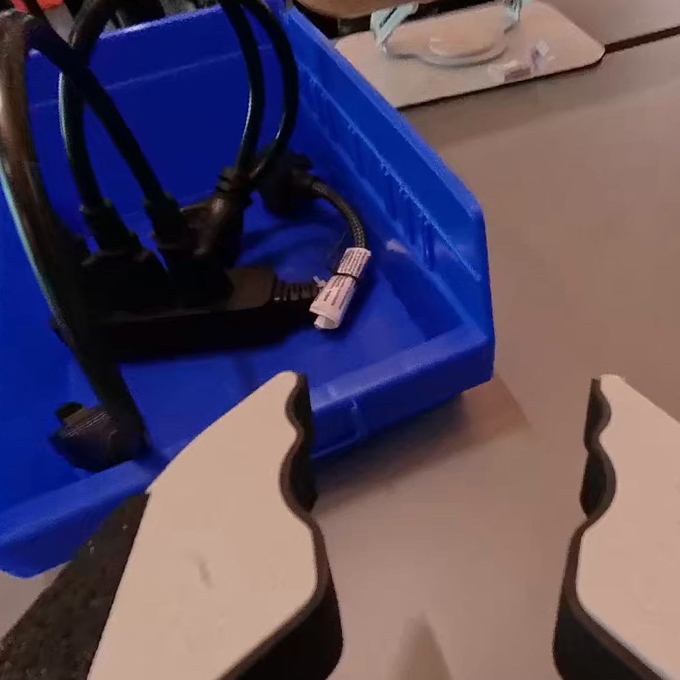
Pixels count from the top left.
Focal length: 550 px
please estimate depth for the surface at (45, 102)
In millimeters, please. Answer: 402 mm
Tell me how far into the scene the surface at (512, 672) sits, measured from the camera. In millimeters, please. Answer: 176 mm
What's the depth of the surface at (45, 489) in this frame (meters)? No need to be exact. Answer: 0.25 m
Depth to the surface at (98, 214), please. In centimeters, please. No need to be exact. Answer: 29 cm
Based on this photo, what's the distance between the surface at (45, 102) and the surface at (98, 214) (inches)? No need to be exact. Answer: 6 in
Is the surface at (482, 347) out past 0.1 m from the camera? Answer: yep
